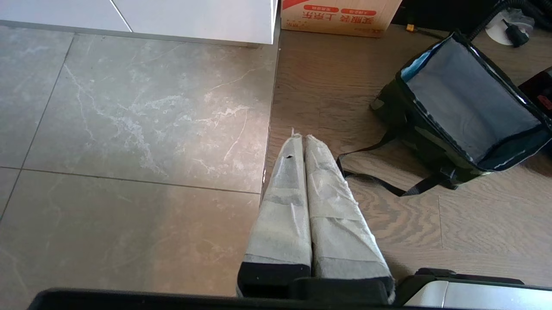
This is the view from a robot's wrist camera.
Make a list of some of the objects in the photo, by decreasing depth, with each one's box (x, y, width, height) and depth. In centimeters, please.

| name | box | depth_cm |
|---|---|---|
| black power plug | [502, 19, 27, 29] | 82.6 |
| cardboard box | [281, 0, 120, 37] | 77.7 |
| dark green cooler bag | [337, 33, 215, 163] | 75.1 |
| white cabinet | [114, 0, 163, 44] | 63.9 |

